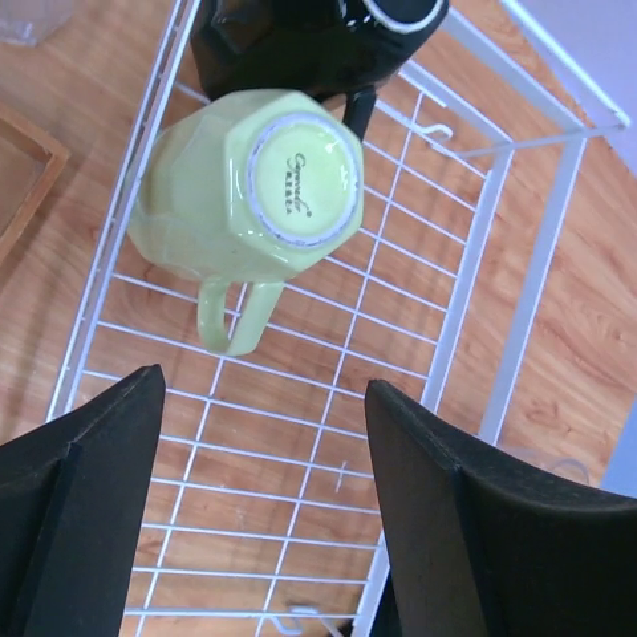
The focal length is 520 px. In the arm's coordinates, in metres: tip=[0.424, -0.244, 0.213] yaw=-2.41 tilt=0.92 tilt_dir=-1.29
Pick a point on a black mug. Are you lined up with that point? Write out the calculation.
Black mug: pixel (324, 40)
Going straight down, the gripper lands at: (112, 330)
Offset right in the image ≈ 0.048 m
Offset up in the image ≈ 0.126 m
Image right, in the arm's axes = (cos(yaw), sin(yaw)) = (cos(-2.41), sin(-2.41)) = (-0.744, -0.668)
Image up, in the arm's axes = (-sin(yaw), cos(yaw)) = (0.668, -0.744)
Move = offset right × image right + offset up × image up = 0.048 × (-0.744, -0.668) + 0.126 × (0.668, -0.744) = (0.048, -0.126) m
New position = tip + move = (0.424, -0.244) + (0.048, -0.126) = (0.472, -0.370) m
Length of the move = √(0.048² + (-0.126)²) = 0.135 m
Lined up (within 0.02 m)? 0.135 ≥ 0.02, so no
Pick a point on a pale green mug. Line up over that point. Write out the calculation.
Pale green mug: pixel (238, 186)
Going straight down, the gripper lands at: (112, 330)
Offset right in the image ≈ 0.007 m
Offset up in the image ≈ 0.063 m
Image right, in the arm's axes = (cos(yaw), sin(yaw)) = (cos(-2.41), sin(-2.41)) = (-0.744, -0.668)
Image up, in the arm's axes = (-sin(yaw), cos(yaw)) = (0.668, -0.744)
Move = offset right × image right + offset up × image up = 0.007 × (-0.744, -0.668) + 0.063 × (0.668, -0.744) = (0.037, -0.052) m
New position = tip + move = (0.424, -0.244) + (0.037, -0.052) = (0.461, -0.296) m
Length of the move = √(0.037² + (-0.052)²) = 0.064 m
Lined up before moving (within 0.02 m)? 0.064 ≥ 0.02, so no
